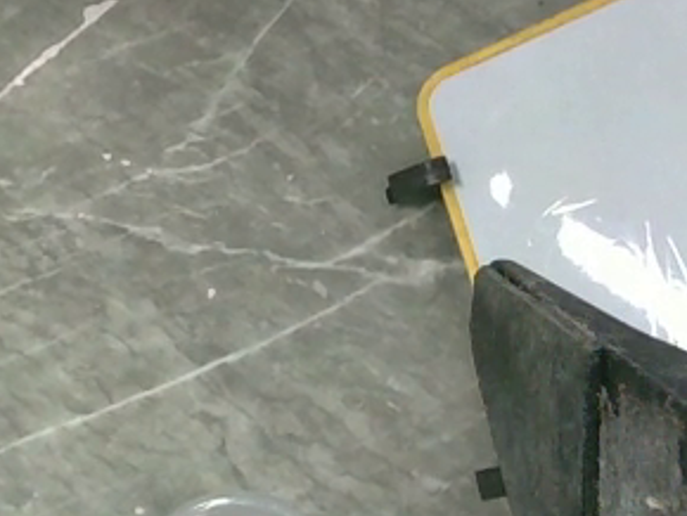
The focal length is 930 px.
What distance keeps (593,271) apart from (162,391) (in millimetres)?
206

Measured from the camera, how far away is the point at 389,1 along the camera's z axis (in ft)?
1.75

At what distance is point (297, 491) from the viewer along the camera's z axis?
44.0 cm

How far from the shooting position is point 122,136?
0.48m

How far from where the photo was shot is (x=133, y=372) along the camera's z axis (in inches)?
17.62

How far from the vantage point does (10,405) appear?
43.5 cm

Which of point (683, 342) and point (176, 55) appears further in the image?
point (176, 55)

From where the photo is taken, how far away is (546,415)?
0.407 feet

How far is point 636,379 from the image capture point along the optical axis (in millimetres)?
100

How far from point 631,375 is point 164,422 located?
1.199 feet

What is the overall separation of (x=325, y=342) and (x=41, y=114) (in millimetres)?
194

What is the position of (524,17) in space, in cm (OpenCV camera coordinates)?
(10.3, -13.8, 53.9)

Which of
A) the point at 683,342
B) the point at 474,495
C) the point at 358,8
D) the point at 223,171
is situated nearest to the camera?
the point at 683,342

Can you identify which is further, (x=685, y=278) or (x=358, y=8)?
(x=358, y=8)

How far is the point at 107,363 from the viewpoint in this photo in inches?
17.60

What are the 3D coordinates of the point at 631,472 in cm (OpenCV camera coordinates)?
(2.9, 2.2, 10.1)

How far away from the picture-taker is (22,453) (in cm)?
42.9

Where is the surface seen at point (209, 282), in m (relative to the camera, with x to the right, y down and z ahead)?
(-0.068, 0.012, 0.466)

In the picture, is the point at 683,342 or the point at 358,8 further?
the point at 358,8

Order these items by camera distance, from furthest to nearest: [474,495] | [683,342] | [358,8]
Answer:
[358,8]
[474,495]
[683,342]

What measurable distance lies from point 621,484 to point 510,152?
0.36 meters

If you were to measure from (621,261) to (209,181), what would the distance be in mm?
203

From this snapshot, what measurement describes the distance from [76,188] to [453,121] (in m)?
0.20
